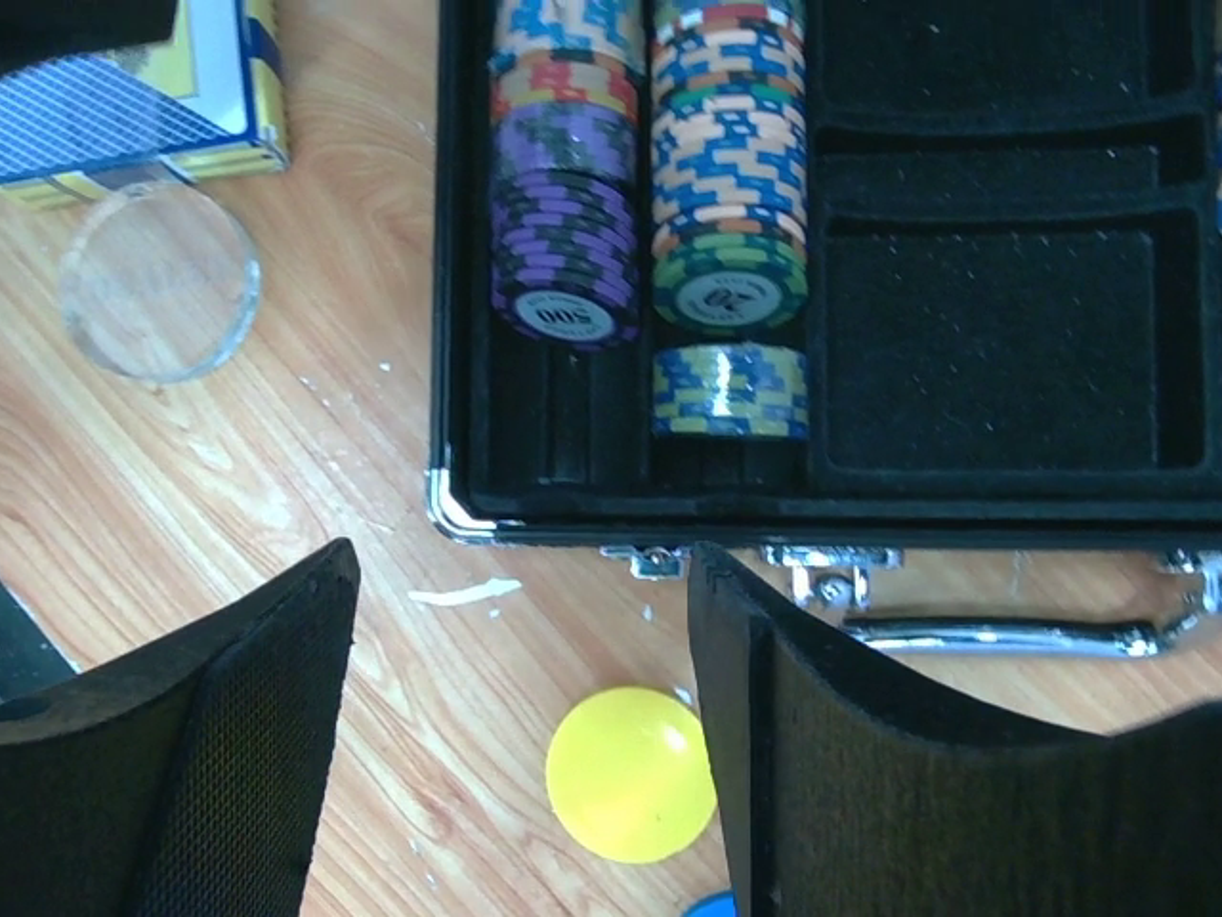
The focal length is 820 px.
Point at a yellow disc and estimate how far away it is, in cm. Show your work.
Location: (629, 768)
Opposite edges: (609, 690), (646, 861)
Size in pixels = √((646 - 609)² + (861 - 690)²) = 175 px
Real size ≈ 5.0 cm
Depth = focal length · real size / size in pixels = 820 · 5.0 / 175 = 23.4 cm
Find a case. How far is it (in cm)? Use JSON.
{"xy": [1091, 383], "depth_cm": 22.5}
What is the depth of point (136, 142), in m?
0.244
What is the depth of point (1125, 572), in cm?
22.9
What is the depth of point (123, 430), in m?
0.262
